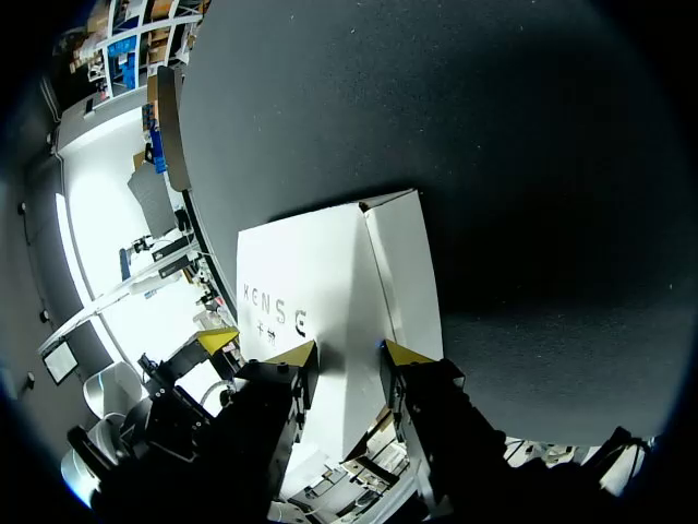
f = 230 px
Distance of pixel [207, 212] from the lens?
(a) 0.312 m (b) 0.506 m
b
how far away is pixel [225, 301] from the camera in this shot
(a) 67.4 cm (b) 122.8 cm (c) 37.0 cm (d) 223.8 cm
b
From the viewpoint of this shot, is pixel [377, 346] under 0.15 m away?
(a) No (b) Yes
b
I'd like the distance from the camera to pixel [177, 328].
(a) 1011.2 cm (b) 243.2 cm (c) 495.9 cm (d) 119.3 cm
b
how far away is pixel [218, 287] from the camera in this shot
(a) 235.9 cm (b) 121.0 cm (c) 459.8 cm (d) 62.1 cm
b
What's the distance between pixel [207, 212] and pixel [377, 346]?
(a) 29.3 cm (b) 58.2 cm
b
